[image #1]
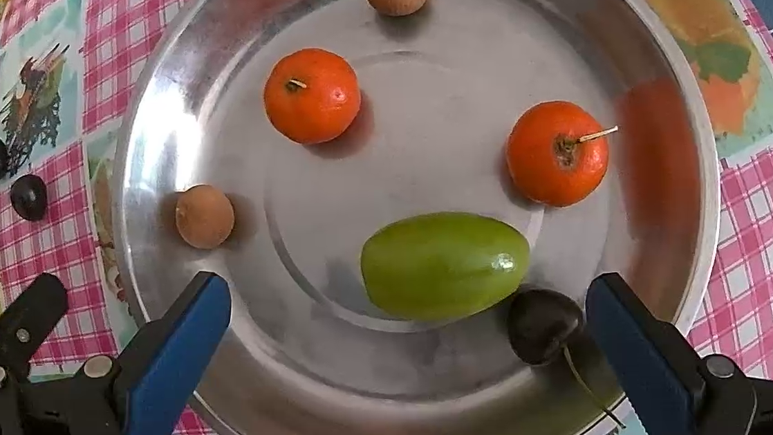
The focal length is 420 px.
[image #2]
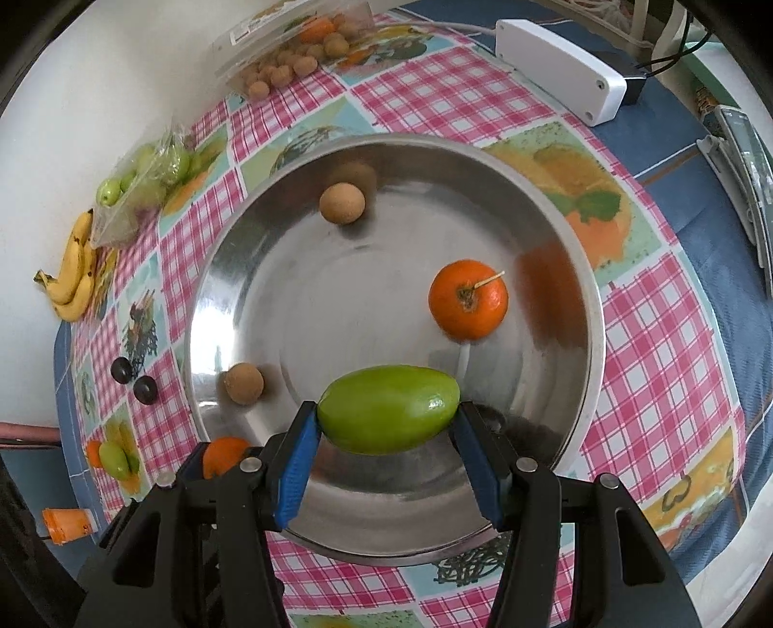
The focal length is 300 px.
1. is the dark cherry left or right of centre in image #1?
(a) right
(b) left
(a)
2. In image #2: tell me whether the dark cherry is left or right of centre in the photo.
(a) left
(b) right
(a)
